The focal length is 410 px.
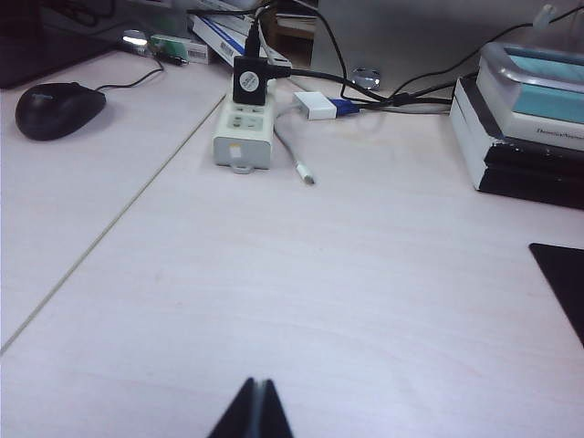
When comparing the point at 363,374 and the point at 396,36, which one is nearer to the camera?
the point at 363,374

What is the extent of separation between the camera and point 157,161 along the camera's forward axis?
404mm

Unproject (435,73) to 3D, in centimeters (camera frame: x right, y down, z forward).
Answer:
(20.2, -21.8, 62.0)

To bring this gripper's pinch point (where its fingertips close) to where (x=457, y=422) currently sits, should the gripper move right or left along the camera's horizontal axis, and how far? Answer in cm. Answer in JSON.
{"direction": "right", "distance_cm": 9.4}

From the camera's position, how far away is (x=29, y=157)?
38.5 cm

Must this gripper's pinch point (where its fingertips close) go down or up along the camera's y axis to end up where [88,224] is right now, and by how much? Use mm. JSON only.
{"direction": "up", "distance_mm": 34}

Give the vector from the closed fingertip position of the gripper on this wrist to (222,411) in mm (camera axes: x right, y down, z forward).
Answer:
(-31, 61, 120)

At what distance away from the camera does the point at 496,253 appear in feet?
1.14

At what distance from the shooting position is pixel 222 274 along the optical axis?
29.3cm

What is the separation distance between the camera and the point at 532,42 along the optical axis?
0.56 m

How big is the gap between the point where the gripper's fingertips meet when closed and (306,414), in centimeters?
13.9

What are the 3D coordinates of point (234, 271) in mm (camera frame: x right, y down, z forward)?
(-46, 37, 296)

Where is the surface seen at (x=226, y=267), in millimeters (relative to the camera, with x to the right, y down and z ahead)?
(-53, 35, 299)

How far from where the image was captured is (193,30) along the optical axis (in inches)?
25.53

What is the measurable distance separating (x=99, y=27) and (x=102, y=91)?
0.19 meters

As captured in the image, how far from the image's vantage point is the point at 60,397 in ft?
0.69

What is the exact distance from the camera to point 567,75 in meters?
0.46

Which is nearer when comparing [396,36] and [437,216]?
[437,216]

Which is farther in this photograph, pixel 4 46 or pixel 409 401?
pixel 4 46

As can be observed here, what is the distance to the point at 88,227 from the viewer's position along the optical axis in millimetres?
316

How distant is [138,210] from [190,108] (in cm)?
21.7

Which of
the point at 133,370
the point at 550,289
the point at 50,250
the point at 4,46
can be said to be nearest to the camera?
the point at 133,370

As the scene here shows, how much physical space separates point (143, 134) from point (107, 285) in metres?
0.22

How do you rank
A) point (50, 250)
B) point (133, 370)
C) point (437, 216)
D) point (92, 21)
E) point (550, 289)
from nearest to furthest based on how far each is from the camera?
point (133, 370), point (50, 250), point (550, 289), point (437, 216), point (92, 21)

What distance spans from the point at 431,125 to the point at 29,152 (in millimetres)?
465

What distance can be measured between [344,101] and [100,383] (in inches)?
17.41

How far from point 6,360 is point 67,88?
31.6 cm
